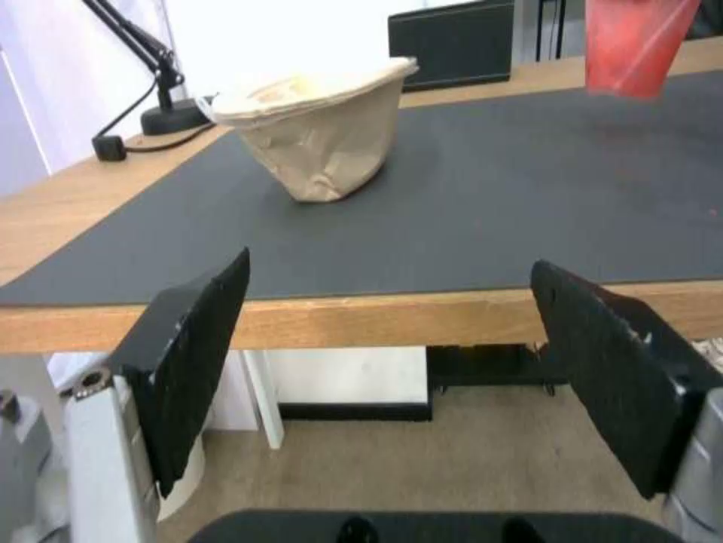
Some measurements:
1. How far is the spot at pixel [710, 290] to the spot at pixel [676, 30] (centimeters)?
about 18.0 cm
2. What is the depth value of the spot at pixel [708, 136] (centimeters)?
about 30.3 cm
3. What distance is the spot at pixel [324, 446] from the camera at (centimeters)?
about 113.3 cm
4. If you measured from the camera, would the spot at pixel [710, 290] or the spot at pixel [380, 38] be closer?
the spot at pixel [710, 290]
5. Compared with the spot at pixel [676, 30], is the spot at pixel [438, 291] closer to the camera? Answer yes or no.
yes
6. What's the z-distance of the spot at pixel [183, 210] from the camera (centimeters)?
about 33.5 cm
